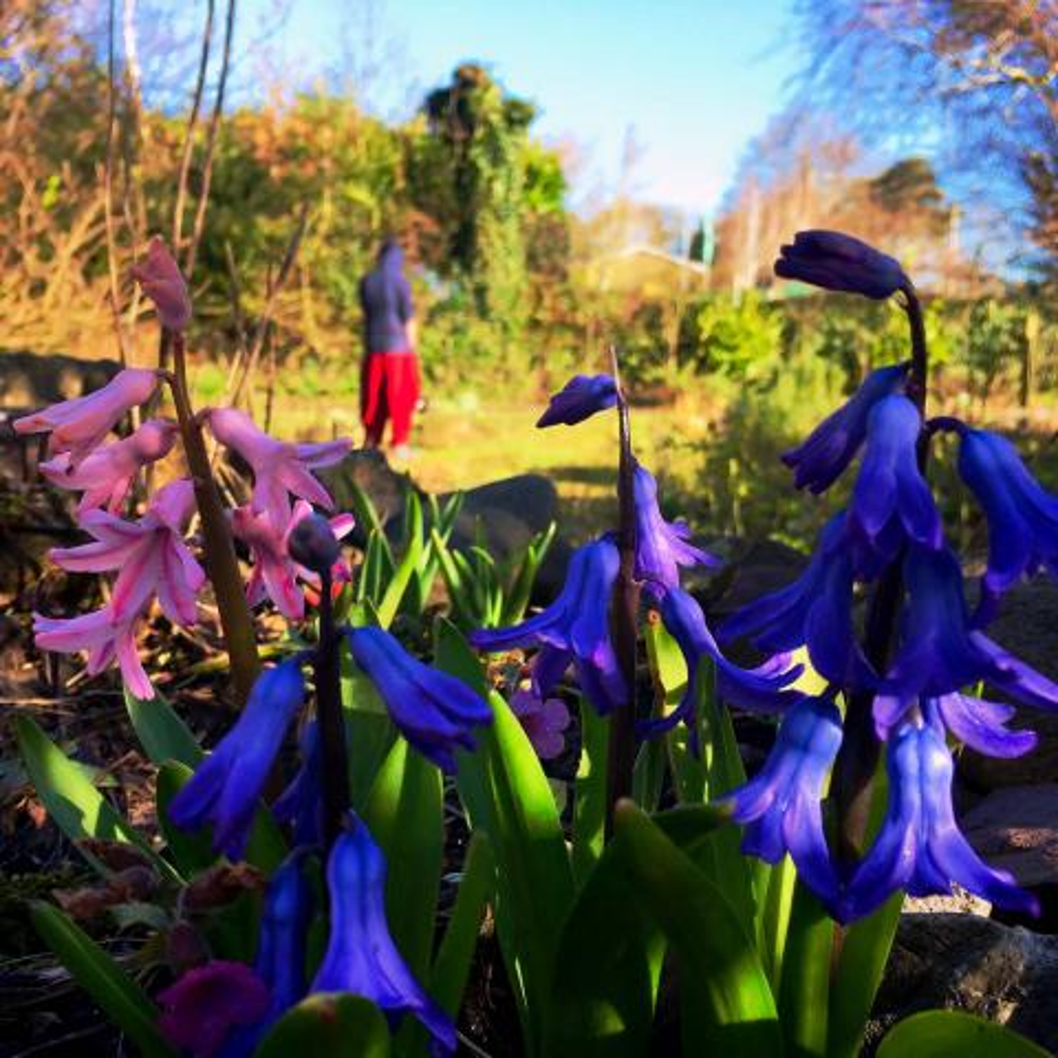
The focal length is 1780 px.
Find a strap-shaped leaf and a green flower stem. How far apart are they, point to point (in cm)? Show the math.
Strap-shaped leaf: at (408, 847), depth ≈ 55.1 cm
Green flower stem: at (217, 536), depth ≈ 56.7 cm
Offset in the image plane ≈ 11.4 cm
Depth offset = 56.7 - 55.1 = 1.6 cm
Distance = √(offset in the image plane² + depth offset²) = √(11.4² + 1.6²) = 11.5 cm
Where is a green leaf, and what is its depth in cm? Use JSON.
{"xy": [512, 836], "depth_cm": 57.9}
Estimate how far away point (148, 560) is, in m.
0.57
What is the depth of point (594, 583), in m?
0.54
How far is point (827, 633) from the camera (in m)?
0.49
